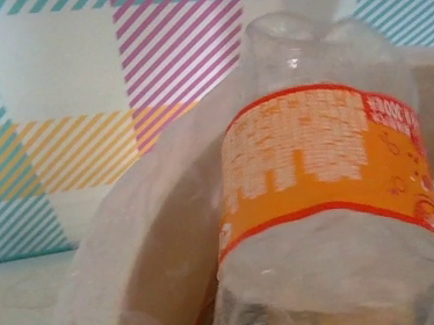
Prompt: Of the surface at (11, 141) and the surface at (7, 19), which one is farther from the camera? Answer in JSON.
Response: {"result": "surface at (11, 141)"}

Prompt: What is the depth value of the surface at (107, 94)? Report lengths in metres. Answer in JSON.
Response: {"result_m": 0.356}

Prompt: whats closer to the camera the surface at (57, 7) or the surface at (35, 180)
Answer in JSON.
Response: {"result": "surface at (57, 7)"}

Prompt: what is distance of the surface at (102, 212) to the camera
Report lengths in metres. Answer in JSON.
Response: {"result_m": 0.143}

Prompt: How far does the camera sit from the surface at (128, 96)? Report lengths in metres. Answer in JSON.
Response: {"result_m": 0.362}

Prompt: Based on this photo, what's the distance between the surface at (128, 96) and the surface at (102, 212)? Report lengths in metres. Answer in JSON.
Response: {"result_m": 0.231}

